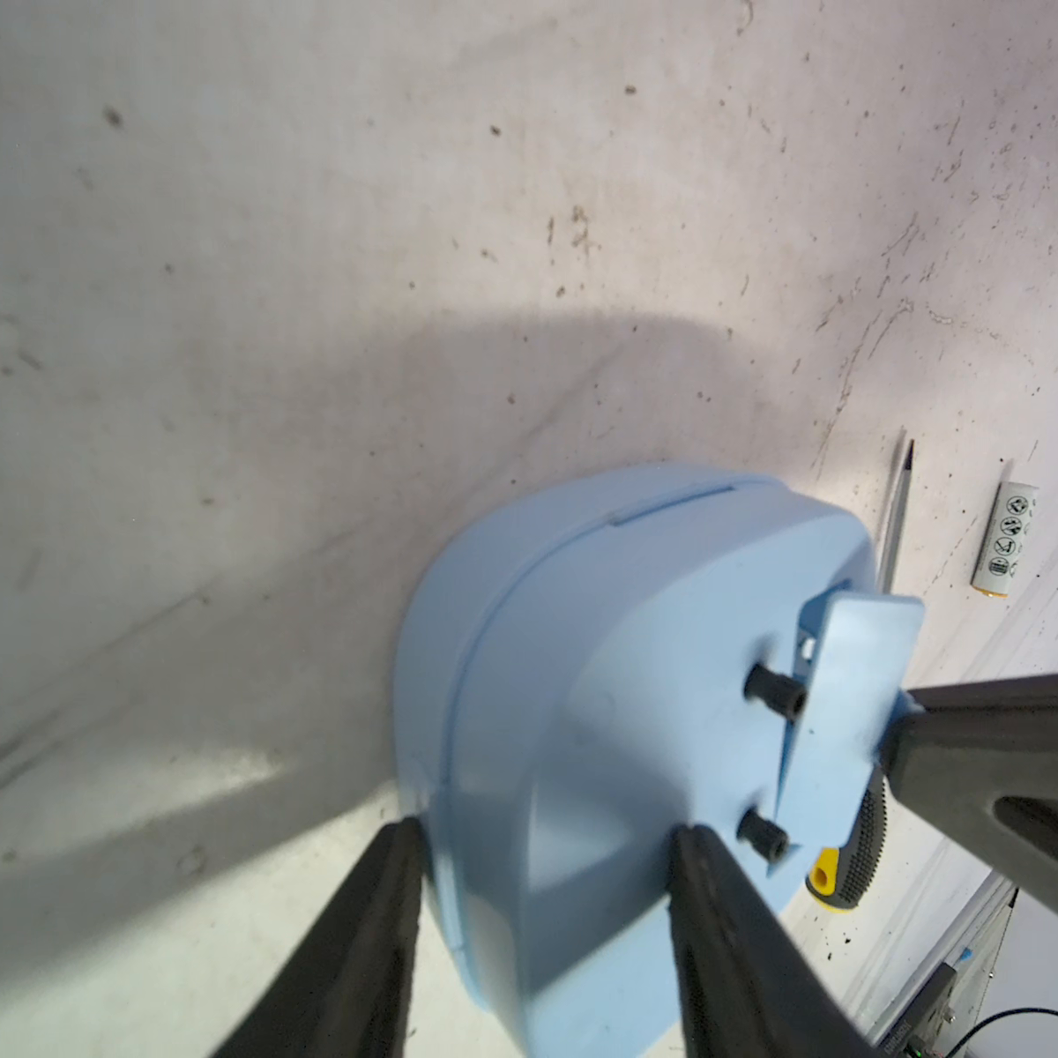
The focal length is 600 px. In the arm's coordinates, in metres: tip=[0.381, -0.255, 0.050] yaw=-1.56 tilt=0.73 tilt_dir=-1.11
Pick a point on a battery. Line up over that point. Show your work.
Battery: at (1017, 497)
Where the gripper would land: (553, 858)
Gap right in the picture ≈ 0.271 m
Gap up in the picture ≈ 0.030 m
Picture right, in the arm's axes = (cos(yaw), sin(yaw)) = (cos(-1.56), sin(-1.56)) = (0.011, -1.000)
Picture up, in the arm's axes = (-sin(yaw), cos(yaw)) = (1.000, 0.011)
Move = gap right · picture right + gap up · picture up = 0.271 · (0.011, -1.000) + 0.030 · (1.000, 0.011) = (0.033, -0.271) m
New position = tip + move = (0.381, -0.255) + (0.033, -0.271) = (0.414, -0.526) m
Distance to move = √(0.033² + (-0.271)²) = 0.273 m
Already lined up (within 0.02 m)? 0.273 ≥ 0.02, so no
